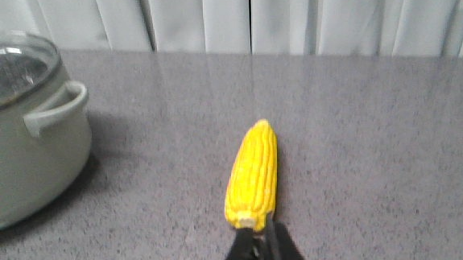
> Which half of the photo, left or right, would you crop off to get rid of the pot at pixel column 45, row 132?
left
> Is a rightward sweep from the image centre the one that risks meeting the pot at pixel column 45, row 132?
no
